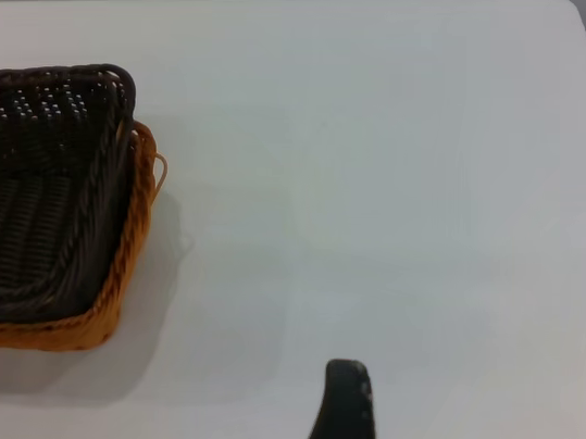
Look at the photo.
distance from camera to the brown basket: 458 mm.
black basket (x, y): (11,209)
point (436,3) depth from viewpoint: 728 mm.
